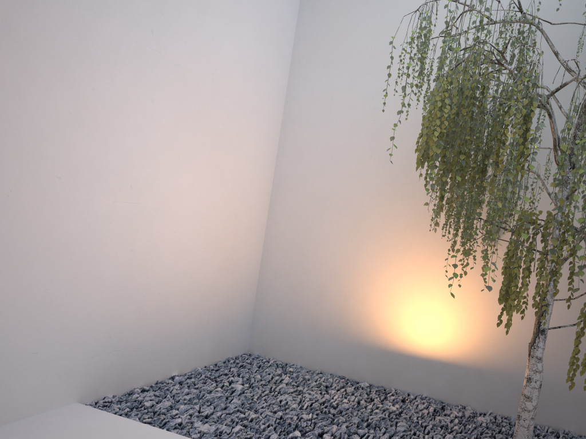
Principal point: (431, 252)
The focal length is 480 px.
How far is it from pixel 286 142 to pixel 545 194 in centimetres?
214

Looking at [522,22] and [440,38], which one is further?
[440,38]

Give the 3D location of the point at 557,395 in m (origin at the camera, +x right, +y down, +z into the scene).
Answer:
(0.92, 1.01, 3.38)

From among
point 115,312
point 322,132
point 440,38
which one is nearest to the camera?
point 115,312

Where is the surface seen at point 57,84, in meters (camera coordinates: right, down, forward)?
(-1.77, -0.79, 2.27)

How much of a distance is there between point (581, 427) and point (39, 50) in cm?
375

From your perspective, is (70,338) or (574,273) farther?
(70,338)

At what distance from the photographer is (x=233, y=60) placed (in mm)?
3340

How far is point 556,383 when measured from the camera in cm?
338

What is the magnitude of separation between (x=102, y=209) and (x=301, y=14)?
229 cm

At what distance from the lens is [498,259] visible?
11.5ft

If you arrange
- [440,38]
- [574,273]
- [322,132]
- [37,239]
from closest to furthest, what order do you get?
[574,273] → [37,239] → [440,38] → [322,132]

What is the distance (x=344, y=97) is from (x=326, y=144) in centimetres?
40

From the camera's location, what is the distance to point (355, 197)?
3802mm

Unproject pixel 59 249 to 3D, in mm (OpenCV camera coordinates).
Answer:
(-1854, -13, 2415)

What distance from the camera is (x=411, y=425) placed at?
3063mm

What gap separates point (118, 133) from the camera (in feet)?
8.57

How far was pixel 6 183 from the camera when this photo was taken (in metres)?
2.14

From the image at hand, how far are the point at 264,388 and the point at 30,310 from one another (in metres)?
1.44

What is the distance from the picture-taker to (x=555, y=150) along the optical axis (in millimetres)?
2677

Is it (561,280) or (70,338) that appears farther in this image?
(561,280)

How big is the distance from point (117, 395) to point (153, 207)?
3.76ft

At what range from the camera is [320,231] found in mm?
3887
